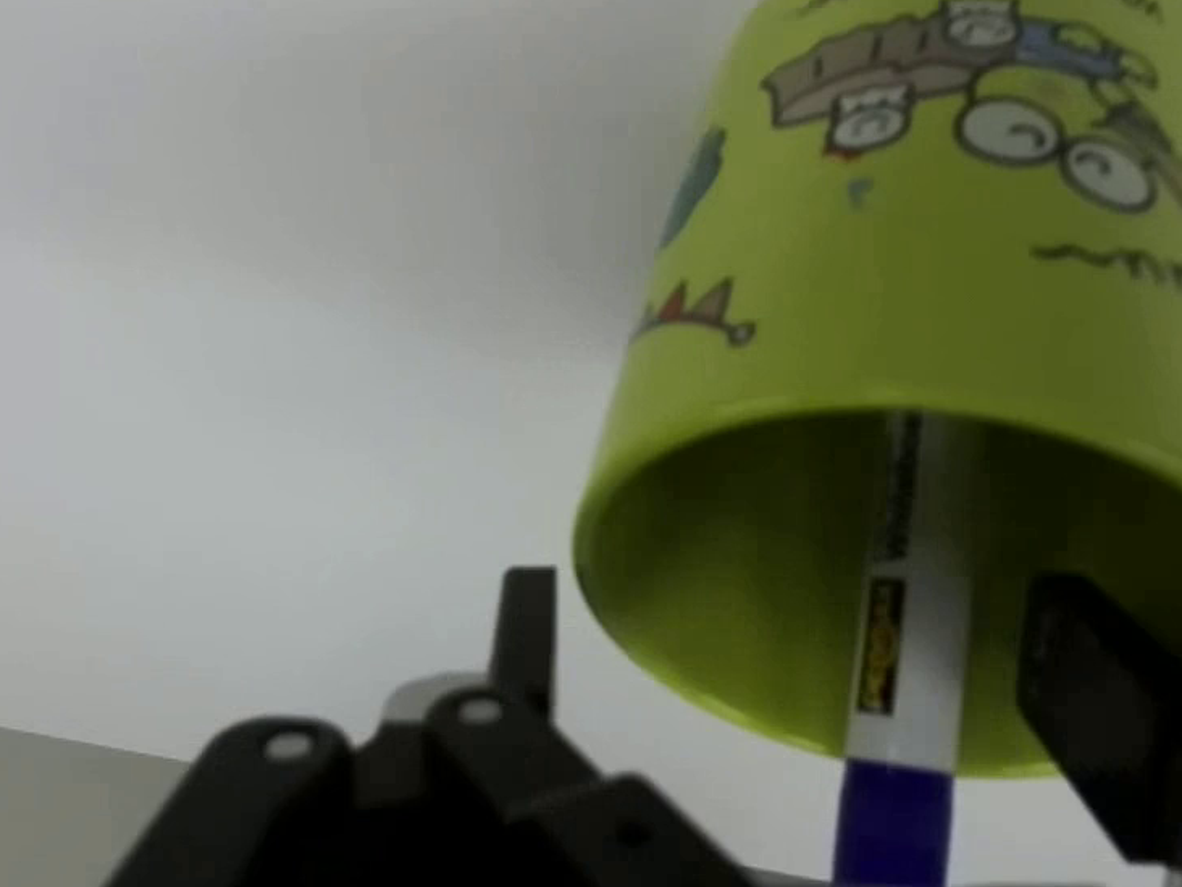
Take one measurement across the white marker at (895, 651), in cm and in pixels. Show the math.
True span ≈ 1.5 cm
Edge pixels: (857, 648), (967, 658)
Span in the image = √((967 - 857)² + (658 - 648)²) = 110 px
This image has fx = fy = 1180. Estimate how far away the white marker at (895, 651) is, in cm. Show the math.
Distance from the camera = focal length × true span / span in the image = 1180 × 1.5 / 110 = 16.1 cm
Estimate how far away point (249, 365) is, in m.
0.303
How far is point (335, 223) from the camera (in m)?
0.255
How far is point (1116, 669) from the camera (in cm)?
13.7
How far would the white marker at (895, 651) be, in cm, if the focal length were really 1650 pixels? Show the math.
Distance from the camera = focal length × true span / span in the image = 1650 × 1.5 / 110 = 22.5 cm
